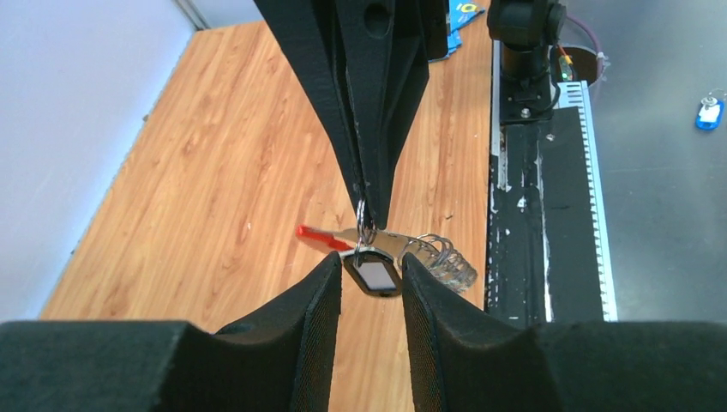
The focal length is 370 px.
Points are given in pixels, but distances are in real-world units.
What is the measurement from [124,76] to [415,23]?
33.46 inches

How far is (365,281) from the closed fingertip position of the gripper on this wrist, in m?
0.03

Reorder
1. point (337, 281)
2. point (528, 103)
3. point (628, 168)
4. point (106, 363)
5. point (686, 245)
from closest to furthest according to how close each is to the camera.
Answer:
point (106, 363), point (337, 281), point (686, 245), point (628, 168), point (528, 103)

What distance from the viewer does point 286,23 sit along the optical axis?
11.5 centimetres

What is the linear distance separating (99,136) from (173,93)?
176 millimetres

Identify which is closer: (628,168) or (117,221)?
(628,168)

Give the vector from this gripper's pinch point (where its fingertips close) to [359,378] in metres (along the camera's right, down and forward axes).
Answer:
(-0.011, 0.176, 0.274)

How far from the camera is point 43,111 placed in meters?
0.63

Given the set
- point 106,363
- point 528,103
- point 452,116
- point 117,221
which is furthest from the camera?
point 117,221

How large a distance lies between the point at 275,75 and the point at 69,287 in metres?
0.53

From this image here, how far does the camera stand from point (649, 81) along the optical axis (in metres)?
0.50

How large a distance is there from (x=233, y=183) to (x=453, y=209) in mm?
372

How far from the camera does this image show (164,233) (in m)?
0.62

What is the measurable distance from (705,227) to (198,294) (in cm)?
64.2

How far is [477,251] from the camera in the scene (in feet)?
1.49

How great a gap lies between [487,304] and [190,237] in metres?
0.47

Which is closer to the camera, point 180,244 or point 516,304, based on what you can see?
point 516,304

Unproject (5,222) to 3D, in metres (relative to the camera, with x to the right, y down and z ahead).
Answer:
(-0.585, 0.021, 0.588)

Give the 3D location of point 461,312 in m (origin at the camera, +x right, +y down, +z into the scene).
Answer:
(0.021, 0.023, 0.084)

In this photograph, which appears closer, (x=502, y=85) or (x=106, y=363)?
(x=106, y=363)

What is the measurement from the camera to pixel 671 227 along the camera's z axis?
40.5cm

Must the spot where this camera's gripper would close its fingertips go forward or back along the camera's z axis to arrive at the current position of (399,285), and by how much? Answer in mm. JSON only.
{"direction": "forward", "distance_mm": 22}

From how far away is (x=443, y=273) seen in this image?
185 mm

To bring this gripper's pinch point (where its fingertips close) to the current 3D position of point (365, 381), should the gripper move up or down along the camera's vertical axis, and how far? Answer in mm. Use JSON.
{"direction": "down", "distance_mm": 178}

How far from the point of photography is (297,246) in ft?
1.75

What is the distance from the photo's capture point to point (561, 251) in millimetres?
426

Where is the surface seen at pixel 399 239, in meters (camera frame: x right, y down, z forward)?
(0.013, 0.013, 0.166)
